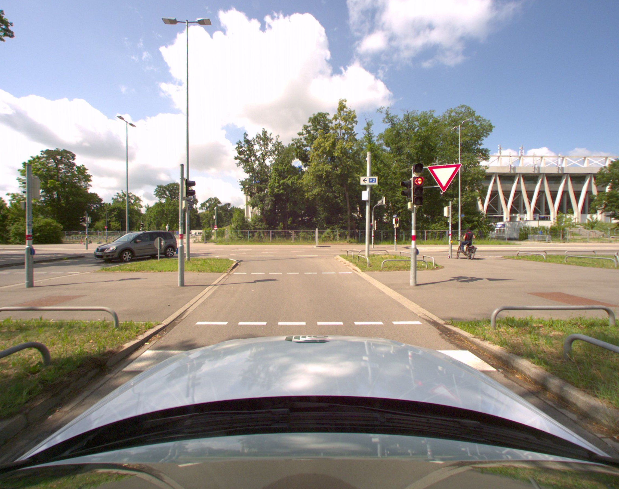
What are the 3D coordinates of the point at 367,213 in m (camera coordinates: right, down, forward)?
(9.48, -5.16, 43.39)

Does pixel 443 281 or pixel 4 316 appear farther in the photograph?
pixel 443 281

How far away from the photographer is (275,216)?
1774 inches

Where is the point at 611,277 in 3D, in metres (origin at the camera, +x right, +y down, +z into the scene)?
(9.96, 1.05, 9.01)

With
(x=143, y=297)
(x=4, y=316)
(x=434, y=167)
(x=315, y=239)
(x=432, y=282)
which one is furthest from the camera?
(x=315, y=239)

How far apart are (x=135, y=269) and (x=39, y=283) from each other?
118 inches

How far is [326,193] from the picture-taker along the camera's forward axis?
37.3 metres

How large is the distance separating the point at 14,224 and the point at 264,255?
4733 cm

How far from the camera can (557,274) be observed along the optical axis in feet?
30.8

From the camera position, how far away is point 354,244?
3826 cm

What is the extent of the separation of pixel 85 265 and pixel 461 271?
17.0 meters

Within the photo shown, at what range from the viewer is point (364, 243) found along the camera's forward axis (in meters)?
38.8

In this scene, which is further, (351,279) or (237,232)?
(237,232)

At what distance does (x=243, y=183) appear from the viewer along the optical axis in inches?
1658

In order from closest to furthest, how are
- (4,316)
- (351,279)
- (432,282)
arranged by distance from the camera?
(4,316)
(432,282)
(351,279)

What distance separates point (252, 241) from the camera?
1628 inches

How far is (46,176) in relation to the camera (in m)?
58.5

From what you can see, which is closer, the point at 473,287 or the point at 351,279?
the point at 473,287

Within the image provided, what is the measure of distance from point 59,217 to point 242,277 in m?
77.2

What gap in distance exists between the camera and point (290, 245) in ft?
122

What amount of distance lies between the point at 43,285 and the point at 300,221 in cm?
3901

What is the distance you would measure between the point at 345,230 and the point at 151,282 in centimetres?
3772

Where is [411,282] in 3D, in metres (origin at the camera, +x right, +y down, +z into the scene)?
(2.96, 1.07, 7.82)
